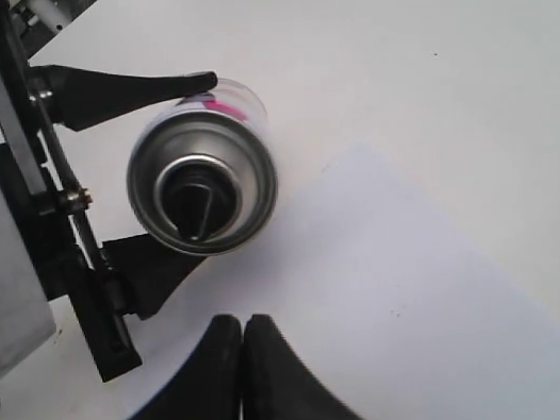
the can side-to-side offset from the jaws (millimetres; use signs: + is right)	-13
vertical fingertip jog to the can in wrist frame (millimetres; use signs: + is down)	-28
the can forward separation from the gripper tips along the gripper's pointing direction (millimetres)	80
